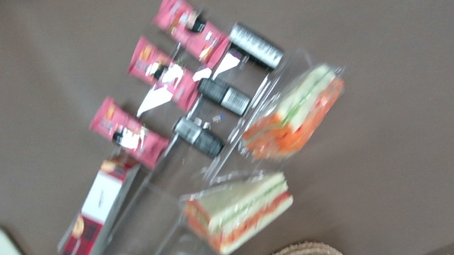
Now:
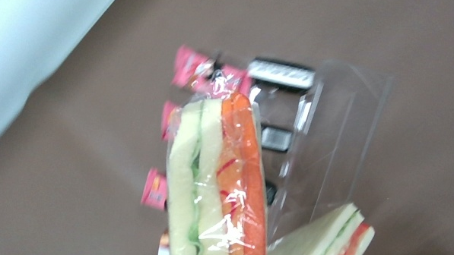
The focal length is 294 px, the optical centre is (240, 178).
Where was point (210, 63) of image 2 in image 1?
[194, 15]
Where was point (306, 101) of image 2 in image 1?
[268, 80]
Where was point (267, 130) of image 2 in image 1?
[229, 90]
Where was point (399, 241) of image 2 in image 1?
[309, 223]
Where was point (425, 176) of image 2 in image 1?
[343, 174]
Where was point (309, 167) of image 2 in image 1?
hidden
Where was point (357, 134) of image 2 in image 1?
hidden
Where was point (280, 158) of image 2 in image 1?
[235, 122]
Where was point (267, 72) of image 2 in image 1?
[244, 40]
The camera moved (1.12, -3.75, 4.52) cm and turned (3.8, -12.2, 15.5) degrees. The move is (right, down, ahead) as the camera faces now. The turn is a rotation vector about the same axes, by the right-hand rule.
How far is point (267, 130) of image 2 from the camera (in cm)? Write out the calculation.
In image 1: (229, 90)
Lens distortion: small
Corrected for the turn = (229, 90) rotated by (-3.8, 12.2, -15.5) degrees = (271, 108)
Disparity in y = 108 − 130 = -22 px
Pixels from centre = 108 − 178 = -70 px
Depth = (focal length × move down − pixels from centre × move ahead) / disparity = (294 × (-3.75) − (-70) × 4.52) / (-22) = (-1102.5 − (-316.4)) / (-22) = -786.1 / (-22) = 35.7 cm
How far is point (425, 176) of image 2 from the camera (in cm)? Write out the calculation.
In image 1: (343, 174)
Lens distortion: small
Corrected for the turn = (343, 174) rotated by (-3.8, 12.2, -15.5) degrees = (416, 155)
Disparity in y = 155 − 176 = -21 px
Pixels from centre = 155 − 178 = -23 px
Depth = (focal length × move down − pixels from centre × move ahead) / disparity = (294 × (-3.75) − (-23) × 4.52) / (-21) = (-1102.5 − (-103.96)) / (-21) = -998.54 / (-21) = 47.5 cm
